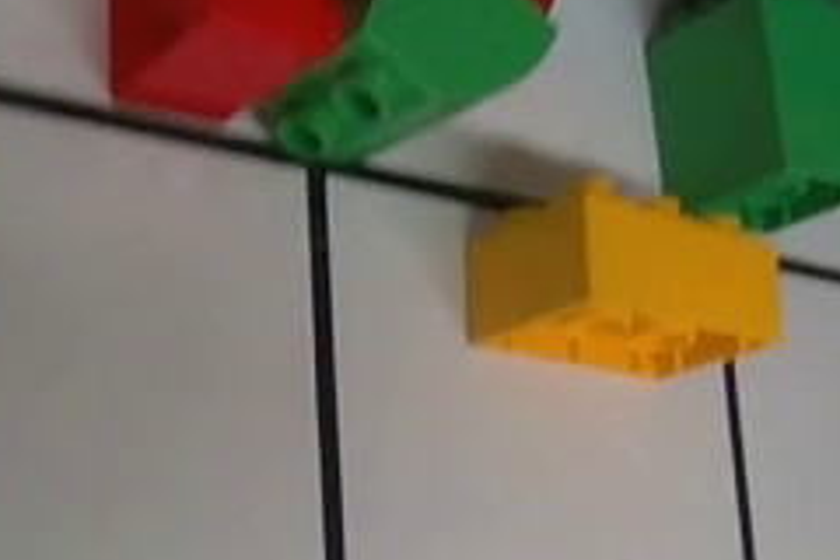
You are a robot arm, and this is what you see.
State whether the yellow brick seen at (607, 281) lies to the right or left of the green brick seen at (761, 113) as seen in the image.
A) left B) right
A) left
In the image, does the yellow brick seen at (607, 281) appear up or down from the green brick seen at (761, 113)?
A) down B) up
A) down
